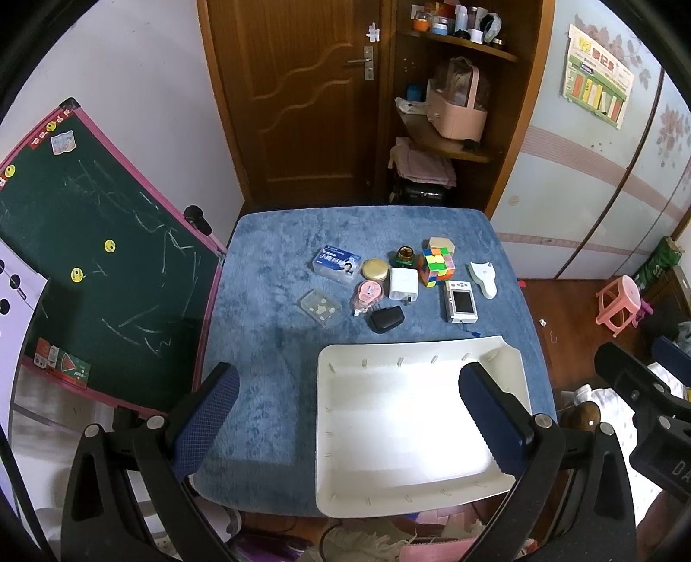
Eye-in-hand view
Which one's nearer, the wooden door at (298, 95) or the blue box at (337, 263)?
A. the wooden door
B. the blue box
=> B. the blue box
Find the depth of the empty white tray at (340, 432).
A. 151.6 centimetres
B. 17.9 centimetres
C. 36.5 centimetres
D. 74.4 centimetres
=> C. 36.5 centimetres
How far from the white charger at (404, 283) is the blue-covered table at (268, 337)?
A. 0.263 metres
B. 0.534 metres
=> A. 0.263 metres
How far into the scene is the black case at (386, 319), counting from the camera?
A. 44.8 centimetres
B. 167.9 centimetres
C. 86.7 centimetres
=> A. 44.8 centimetres
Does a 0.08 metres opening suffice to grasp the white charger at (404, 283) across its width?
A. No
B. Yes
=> B. Yes
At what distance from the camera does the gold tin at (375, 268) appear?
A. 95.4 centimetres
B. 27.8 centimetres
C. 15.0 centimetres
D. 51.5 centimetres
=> D. 51.5 centimetres
